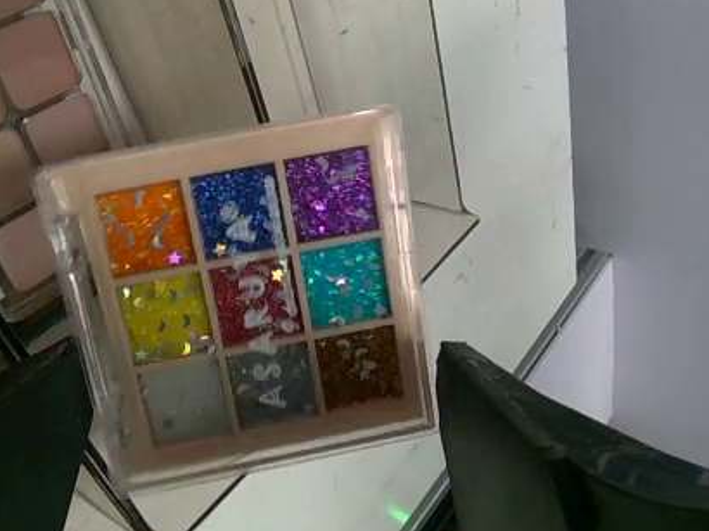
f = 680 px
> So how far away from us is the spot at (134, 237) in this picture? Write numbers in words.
Thirteen centimetres
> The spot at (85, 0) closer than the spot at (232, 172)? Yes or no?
No
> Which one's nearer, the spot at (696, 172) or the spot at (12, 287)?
The spot at (12, 287)
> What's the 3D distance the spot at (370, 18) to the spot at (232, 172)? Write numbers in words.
Twelve centimetres
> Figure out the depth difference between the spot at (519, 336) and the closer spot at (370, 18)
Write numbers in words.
Twenty-seven centimetres
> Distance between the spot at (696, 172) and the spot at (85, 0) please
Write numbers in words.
Forty-five centimetres
